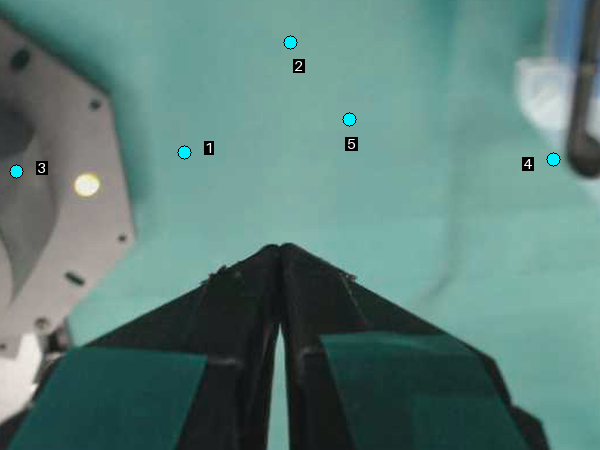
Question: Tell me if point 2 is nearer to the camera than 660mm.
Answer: yes

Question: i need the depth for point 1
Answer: 401mm

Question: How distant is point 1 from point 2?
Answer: 83mm

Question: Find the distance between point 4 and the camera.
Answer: 422mm

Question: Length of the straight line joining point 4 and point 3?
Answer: 293mm

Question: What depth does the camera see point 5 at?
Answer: 399mm

